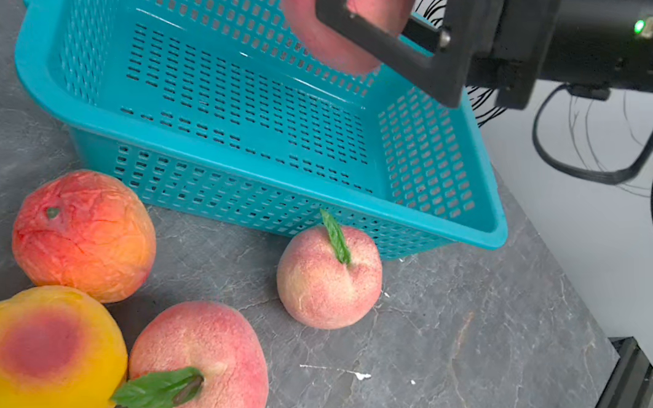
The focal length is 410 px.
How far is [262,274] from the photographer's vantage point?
0.33m

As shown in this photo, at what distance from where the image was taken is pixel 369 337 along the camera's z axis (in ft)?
1.17

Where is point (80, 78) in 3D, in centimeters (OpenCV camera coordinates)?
(-15.9, -7.4, 26.7)

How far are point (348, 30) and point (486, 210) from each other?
0.22m

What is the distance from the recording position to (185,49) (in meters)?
0.41

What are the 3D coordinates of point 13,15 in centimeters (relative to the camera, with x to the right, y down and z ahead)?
(-24.5, -13.6, 32.6)

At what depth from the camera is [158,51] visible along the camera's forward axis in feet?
1.27

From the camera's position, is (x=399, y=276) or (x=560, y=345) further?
(x=560, y=345)

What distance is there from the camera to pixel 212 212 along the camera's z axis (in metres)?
0.31

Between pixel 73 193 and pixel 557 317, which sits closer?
pixel 73 193

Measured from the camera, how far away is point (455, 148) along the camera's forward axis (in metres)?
0.41

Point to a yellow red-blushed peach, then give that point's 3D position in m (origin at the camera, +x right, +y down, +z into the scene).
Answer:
(26, 377), at (-0.125, 0.068, 0.157)

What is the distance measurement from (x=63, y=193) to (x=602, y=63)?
0.884 feet

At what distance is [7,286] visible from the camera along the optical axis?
0.23m

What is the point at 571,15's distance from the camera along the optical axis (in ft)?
0.64

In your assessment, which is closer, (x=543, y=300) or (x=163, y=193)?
(x=163, y=193)

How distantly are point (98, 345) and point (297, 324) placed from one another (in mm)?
167

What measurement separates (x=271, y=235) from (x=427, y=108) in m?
0.22
